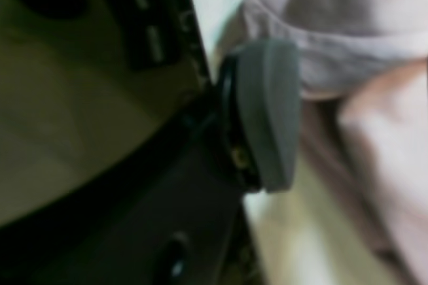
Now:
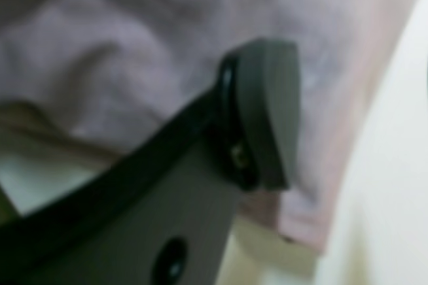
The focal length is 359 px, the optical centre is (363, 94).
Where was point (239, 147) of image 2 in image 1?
on the gripper
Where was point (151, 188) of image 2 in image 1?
on the gripper
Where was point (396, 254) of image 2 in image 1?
out of view
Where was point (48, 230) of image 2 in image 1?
on the gripper
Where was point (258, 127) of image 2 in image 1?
on the gripper
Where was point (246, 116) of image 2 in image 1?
on the gripper
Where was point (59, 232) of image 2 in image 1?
on the gripper
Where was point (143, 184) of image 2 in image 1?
on the gripper
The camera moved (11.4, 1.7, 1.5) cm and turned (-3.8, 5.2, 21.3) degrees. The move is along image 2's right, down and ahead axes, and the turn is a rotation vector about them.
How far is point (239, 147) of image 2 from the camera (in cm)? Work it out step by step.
In image 1: it moves with the camera, so can't triangulate
Estimated depth ≈ 8.7 cm
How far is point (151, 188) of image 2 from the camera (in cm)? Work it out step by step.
In image 1: it moves with the camera, so can't triangulate
Estimated depth ≈ 6.1 cm
